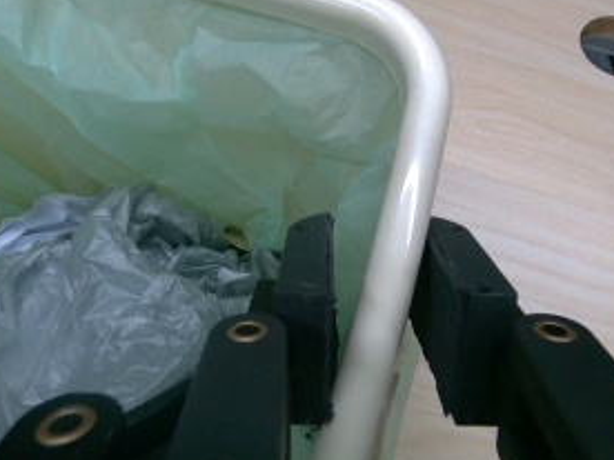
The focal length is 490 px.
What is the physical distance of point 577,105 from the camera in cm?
27.0

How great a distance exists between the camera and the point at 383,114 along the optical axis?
0.304 ft

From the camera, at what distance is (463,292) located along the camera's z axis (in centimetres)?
7.1

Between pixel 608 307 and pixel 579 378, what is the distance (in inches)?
8.03

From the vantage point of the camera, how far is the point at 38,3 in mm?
107

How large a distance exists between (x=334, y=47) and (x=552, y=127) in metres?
0.219

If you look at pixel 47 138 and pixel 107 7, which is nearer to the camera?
pixel 107 7

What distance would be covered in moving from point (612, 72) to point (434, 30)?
0.366ft

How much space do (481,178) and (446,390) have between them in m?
0.200

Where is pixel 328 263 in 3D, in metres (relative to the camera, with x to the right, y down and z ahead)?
(0.004, 0.005, 0.080)

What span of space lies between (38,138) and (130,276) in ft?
0.284

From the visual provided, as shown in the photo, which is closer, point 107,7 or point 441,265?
point 441,265

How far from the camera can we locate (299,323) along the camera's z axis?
72mm

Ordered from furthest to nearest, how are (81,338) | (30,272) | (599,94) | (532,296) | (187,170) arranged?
(599,94), (532,296), (187,170), (30,272), (81,338)

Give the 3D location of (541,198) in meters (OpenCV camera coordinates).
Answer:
(0.124, -0.017, 0.249)

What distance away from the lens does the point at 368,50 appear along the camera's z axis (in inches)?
3.56

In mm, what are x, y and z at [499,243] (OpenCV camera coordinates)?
(98, 7, 241)

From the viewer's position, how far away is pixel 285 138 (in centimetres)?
11.3

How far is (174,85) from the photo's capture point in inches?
4.39

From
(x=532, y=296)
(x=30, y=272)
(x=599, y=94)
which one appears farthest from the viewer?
(x=599, y=94)

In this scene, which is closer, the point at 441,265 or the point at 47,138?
the point at 441,265

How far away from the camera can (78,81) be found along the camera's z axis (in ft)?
0.394

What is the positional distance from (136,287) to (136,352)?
0.013 metres
